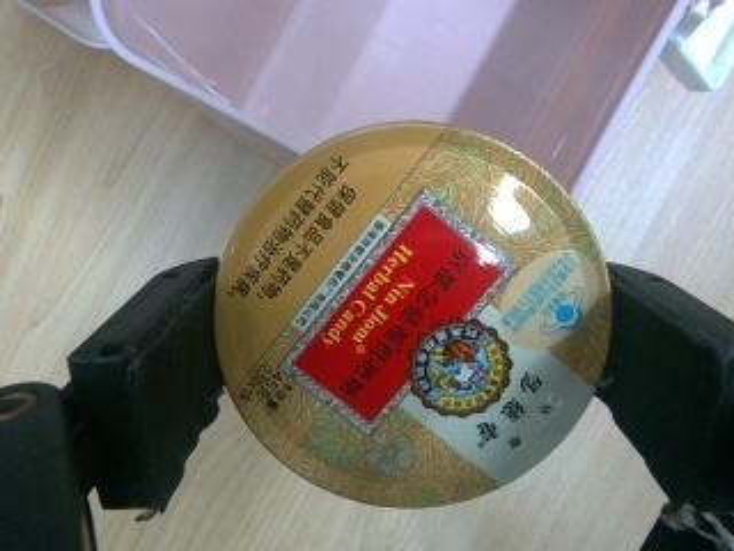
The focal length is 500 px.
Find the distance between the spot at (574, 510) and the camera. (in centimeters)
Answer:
26.9
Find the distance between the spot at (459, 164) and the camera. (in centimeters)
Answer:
8.2
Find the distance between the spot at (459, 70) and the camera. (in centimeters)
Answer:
26.3
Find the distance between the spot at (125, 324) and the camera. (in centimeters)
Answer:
7.2
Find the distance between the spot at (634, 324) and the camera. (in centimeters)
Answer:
8.4
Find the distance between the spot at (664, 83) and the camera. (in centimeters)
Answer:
26.0
